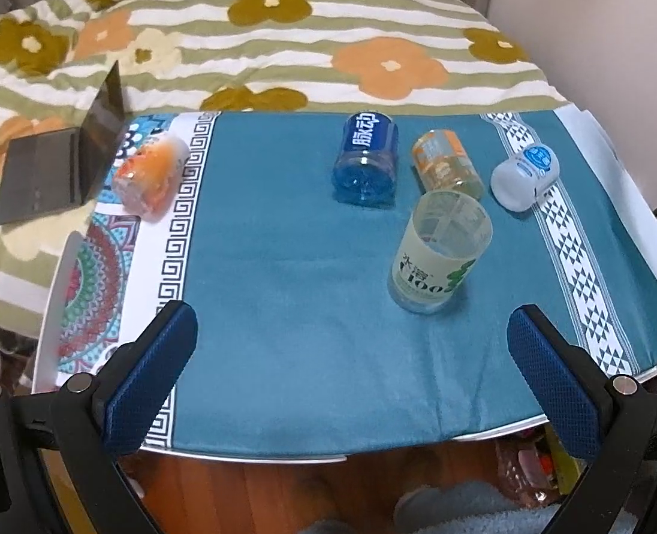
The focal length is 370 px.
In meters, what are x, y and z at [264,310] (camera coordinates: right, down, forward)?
(-0.058, 0.040, 0.329)

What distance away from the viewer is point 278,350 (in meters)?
0.313

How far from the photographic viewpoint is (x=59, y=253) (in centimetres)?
54.1

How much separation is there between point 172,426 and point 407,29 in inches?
42.67

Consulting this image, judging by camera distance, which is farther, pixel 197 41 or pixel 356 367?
pixel 197 41

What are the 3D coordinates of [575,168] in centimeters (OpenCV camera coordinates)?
(35.3, -12.7, 43.0)

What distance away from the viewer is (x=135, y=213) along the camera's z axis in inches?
14.15

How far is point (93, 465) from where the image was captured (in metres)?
0.052

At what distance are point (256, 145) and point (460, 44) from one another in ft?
2.662

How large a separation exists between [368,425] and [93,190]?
0.654 m

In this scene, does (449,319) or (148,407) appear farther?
(449,319)

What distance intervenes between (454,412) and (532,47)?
127.8 cm

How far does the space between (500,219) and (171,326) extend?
38.0 centimetres

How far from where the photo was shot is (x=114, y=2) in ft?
3.198

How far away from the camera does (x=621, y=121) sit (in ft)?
2.338

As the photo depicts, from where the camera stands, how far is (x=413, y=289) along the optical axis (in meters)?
0.299

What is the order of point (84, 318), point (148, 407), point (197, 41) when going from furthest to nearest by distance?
1. point (197, 41)
2. point (84, 318)
3. point (148, 407)

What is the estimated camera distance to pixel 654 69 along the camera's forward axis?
1.775 feet

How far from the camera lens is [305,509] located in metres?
0.845

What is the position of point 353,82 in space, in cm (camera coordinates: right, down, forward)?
(5.5, -41.9, 76.7)

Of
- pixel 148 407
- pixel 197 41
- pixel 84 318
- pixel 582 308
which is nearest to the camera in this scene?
pixel 148 407

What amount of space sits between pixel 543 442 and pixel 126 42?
5.452 ft
